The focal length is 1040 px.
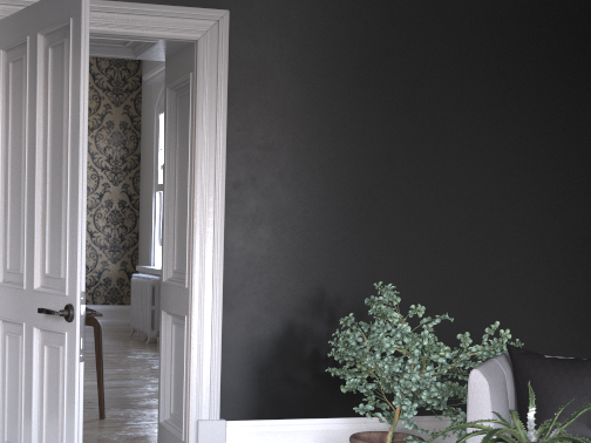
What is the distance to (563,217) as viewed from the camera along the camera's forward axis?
6.36 metres

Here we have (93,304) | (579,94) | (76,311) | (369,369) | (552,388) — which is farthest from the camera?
(93,304)

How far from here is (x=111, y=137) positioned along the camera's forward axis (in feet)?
47.5

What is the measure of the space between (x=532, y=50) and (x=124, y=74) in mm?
9141

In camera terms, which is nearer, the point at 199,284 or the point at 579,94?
the point at 199,284

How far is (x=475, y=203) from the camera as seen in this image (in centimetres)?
615

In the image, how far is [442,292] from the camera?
607cm

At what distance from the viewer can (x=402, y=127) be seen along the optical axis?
19.6 feet

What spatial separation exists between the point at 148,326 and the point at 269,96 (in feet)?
23.6

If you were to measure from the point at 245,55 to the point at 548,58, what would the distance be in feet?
6.06

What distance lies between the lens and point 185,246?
583cm

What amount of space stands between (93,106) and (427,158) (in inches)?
360

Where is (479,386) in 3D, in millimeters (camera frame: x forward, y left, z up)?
(4421, -761, -690)

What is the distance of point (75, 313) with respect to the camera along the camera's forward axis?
14.1 ft

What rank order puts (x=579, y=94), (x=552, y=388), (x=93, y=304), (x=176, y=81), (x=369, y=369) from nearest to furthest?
(x=552, y=388) → (x=369, y=369) → (x=176, y=81) → (x=579, y=94) → (x=93, y=304)

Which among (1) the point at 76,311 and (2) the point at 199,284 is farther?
(2) the point at 199,284

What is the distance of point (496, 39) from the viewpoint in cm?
620

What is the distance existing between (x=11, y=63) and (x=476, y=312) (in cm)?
298

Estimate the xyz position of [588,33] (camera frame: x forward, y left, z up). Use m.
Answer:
(6.42, -1.70, 1.09)

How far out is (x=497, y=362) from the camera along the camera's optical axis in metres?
4.76

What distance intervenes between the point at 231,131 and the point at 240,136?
6 centimetres

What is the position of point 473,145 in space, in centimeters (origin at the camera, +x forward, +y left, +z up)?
(615, -100, 43)

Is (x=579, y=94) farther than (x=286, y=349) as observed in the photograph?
Yes
